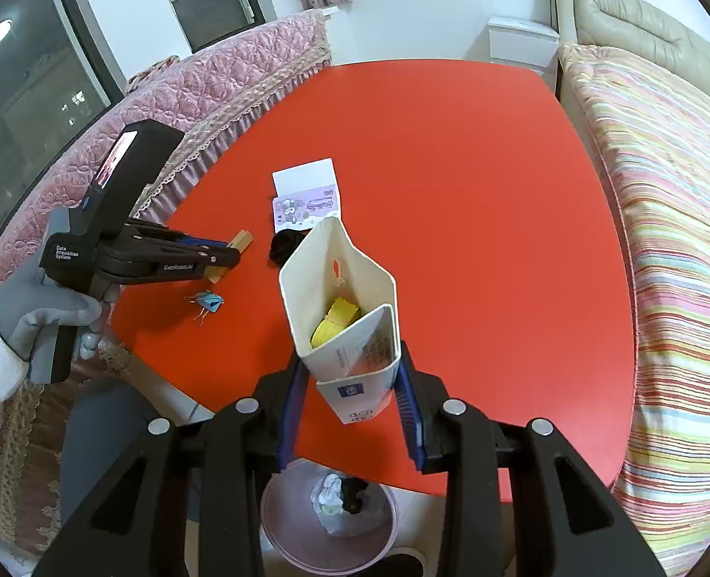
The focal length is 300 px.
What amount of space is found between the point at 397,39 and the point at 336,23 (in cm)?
41.0

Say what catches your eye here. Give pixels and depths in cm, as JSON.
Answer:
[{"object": "open white carton", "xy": [343, 303], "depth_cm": 13.8}]

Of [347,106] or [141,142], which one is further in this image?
[347,106]

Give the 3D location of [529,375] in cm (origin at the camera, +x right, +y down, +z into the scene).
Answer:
(11.4, 5.8, 16.5)

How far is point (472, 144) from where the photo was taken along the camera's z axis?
0.997 feet

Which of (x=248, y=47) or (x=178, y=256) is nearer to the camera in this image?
(x=178, y=256)

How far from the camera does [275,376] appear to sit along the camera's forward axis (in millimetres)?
96

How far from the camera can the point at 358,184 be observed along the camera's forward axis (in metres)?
0.30

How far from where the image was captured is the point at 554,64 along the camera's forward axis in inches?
33.36

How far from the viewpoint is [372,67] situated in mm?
544

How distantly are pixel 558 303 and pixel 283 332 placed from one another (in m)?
0.21

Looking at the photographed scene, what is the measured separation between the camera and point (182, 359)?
226 millimetres

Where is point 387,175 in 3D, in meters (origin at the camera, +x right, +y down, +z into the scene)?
(0.035, -0.119, 0.298)

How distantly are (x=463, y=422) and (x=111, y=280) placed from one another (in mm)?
191

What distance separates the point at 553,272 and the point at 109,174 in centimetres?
31.7

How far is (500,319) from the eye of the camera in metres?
0.19

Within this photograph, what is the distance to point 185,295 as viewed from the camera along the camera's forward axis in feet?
0.88
